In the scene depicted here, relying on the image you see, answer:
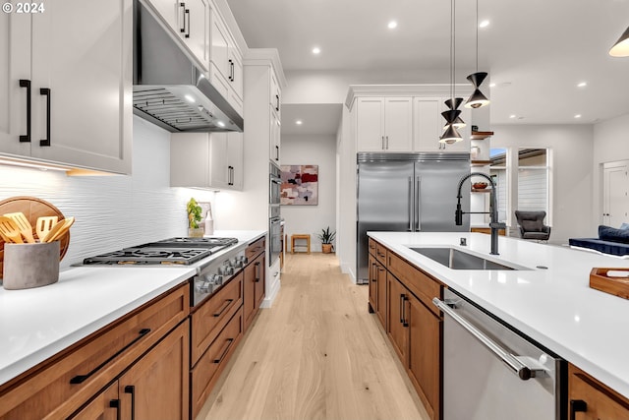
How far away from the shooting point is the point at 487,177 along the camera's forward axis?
1.93 m

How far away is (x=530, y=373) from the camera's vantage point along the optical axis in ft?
2.42

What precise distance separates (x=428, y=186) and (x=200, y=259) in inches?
147

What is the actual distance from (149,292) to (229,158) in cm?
211

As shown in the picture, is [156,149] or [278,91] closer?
[156,149]

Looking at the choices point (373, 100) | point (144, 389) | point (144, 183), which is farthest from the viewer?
point (373, 100)

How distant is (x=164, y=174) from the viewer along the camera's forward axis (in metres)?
2.42

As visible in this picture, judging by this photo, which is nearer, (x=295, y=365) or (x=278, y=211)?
(x=295, y=365)

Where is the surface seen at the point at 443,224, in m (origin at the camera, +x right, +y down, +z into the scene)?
(1.88, 0.21, 4.51)

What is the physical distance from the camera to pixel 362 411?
1.74 meters

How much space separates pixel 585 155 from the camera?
8.62m

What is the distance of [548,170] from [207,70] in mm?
9656

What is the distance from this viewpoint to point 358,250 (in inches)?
180

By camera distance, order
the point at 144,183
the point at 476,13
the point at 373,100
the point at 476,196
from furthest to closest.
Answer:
the point at 476,196
the point at 373,100
the point at 476,13
the point at 144,183

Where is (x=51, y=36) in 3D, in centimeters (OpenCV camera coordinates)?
(-82, -54, 97)

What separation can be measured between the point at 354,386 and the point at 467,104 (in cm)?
251

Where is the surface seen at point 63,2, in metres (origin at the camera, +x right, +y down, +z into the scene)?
(-0.82, -0.68, 1.02)

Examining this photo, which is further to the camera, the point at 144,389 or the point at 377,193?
the point at 377,193

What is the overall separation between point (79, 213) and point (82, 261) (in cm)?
24

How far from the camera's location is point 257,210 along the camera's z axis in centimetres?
347

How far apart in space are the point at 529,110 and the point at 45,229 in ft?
29.8

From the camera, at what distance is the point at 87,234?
160cm

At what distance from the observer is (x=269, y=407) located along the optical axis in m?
1.77
